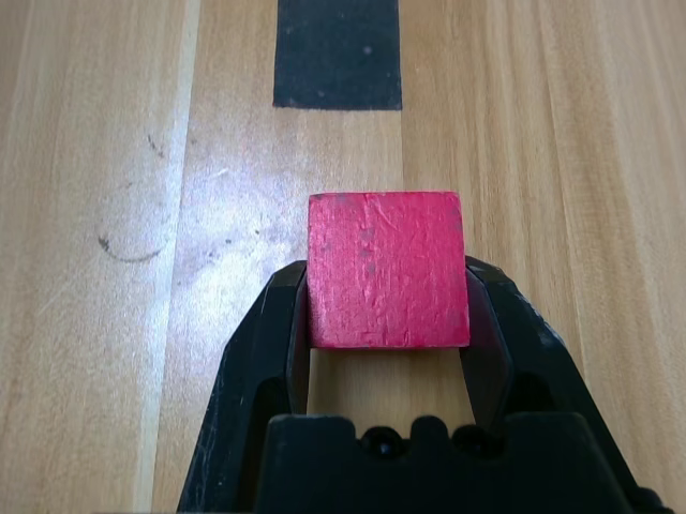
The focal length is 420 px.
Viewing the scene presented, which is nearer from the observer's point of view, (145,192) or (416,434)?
(416,434)

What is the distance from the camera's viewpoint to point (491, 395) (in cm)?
8.7

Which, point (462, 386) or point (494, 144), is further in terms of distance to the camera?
point (494, 144)

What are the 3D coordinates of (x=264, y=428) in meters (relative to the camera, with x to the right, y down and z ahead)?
(-0.013, 0.030, 0.073)

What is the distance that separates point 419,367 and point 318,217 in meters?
0.060

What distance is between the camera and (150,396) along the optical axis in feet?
0.430

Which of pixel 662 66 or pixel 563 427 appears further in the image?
pixel 662 66

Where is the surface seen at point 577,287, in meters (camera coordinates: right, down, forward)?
(0.080, 0.011, 0.141)

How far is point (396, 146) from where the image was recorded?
154 mm

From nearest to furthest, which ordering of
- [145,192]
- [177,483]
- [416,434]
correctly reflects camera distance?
[416,434] < [177,483] < [145,192]

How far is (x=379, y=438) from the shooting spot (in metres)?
0.062

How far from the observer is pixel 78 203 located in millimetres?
147

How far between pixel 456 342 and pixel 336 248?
3.7cm

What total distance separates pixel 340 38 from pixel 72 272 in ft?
0.427

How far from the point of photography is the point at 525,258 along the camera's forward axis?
0.470 feet

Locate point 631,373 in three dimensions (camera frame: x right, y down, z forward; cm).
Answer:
(9.4, 3.8, 13.4)

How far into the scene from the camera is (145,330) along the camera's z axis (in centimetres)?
13.6

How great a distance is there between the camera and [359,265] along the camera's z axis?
106 millimetres

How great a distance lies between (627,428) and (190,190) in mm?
163

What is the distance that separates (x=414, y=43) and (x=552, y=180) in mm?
74

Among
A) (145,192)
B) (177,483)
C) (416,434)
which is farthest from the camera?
(145,192)

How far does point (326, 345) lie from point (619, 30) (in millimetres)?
172

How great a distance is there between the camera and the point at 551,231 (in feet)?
0.478
